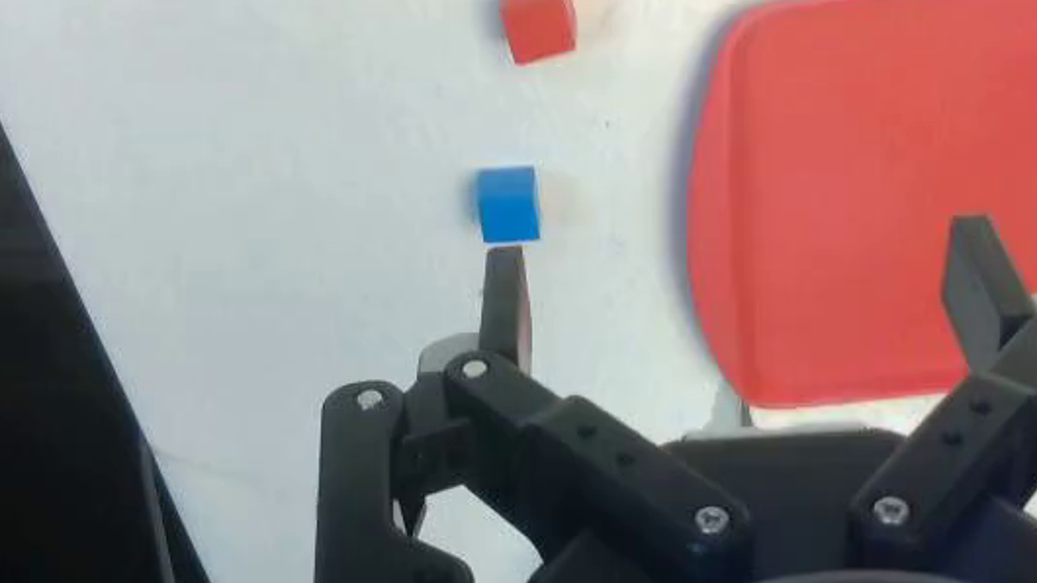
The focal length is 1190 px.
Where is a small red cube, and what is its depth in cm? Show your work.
Location: (537, 12)
Endpoints: (503, 24), (573, 4)
Apparent span = √((573 − 503)² + (24 − 4)²) = 73 px
Physical span ≈ 3.2 cm
Depth = focal length × physical span ÷ apparent span = 1190 × 3.2 ÷ 73 = 52.2 cm
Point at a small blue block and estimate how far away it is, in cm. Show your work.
Location: (507, 188)
Endpoints: (479, 207), (537, 202)
Apparent span = √((537 − 479)² + (207 − 202)²) = 58 px
Physical span ≈ 3.0 cm
Depth = focal length × physical span ÷ apparent span = 1190 × 3.0 ÷ 58 = 61.6 cm
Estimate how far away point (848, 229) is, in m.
0.641
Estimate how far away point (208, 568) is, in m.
0.849
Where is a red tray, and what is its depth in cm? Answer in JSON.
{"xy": [1016, 96], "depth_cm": 58.6}
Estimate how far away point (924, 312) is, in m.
0.682
